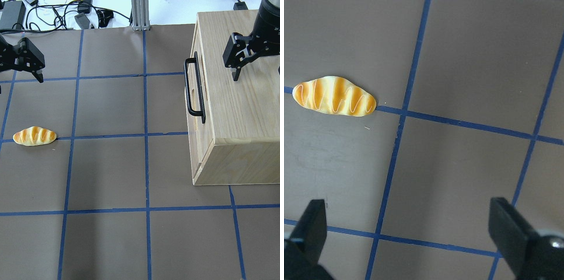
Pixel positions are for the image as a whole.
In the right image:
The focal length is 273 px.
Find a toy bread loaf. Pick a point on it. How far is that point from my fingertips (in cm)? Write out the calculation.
Where the fingertips would meet: pixel (407, 205), depth ≈ 15.9 cm
Toy bread loaf: pixel (334, 96), depth ≈ 42.9 cm
Forward = object depth − fingertip depth = 42.9 − 15.9 = 27.0 cm
Right of the fingertips ≈ -9.5 cm
Down from the fingertips ≈ -10.5 cm
Distance = √(forward² + right² + down²) = √(27.0² + (-9.5)² + (-10.5)²) = 30.5 cm
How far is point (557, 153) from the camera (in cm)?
48.9
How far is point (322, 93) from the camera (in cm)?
42.7
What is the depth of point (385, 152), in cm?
48.1
